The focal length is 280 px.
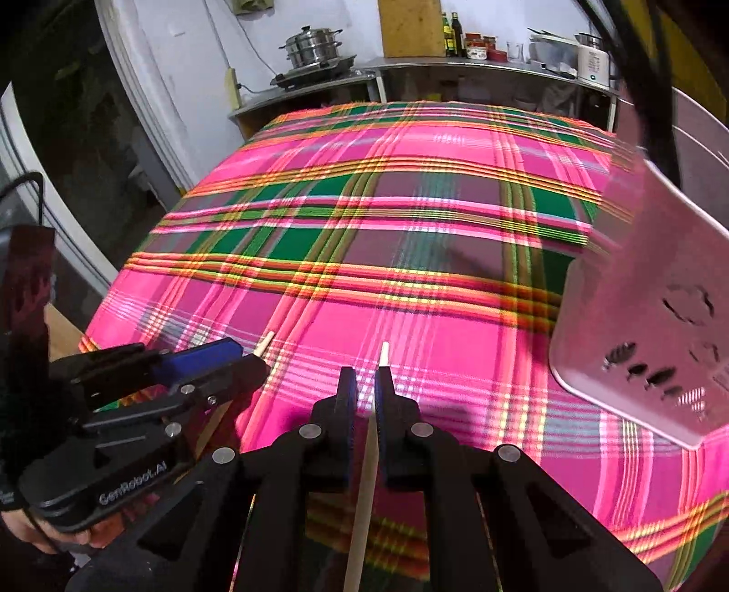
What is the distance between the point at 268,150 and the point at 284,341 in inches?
14.25

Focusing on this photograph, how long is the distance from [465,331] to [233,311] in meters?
0.154

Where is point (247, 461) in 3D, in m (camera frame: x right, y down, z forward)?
(-0.033, 0.045, 0.068)

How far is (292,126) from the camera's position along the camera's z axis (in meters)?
0.444

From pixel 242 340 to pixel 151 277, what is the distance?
18.3 cm

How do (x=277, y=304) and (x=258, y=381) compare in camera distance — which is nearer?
(x=258, y=381)

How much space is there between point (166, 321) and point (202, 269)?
2.31 inches

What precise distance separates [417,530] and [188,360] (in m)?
0.146

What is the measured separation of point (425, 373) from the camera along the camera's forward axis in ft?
0.434

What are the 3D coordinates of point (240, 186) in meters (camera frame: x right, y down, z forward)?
(-0.155, -0.155, 0.314)

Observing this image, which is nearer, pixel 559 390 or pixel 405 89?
pixel 559 390

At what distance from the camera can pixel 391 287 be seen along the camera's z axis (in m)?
0.168

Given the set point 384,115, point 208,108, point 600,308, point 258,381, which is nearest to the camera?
point 600,308

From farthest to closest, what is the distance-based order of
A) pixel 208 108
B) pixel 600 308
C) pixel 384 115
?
1. pixel 208 108
2. pixel 384 115
3. pixel 600 308

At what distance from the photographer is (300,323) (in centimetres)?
16.8

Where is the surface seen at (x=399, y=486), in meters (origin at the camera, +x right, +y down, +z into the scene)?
(0.010, 0.050, 0.066)

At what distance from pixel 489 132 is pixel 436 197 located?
0.175m

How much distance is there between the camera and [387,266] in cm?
17.8

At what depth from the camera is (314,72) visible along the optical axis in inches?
33.75

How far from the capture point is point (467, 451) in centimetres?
7.1

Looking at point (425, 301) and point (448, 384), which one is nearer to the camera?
point (448, 384)

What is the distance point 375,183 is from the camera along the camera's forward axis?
0.234 metres

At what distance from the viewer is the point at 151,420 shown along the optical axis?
3.20 inches
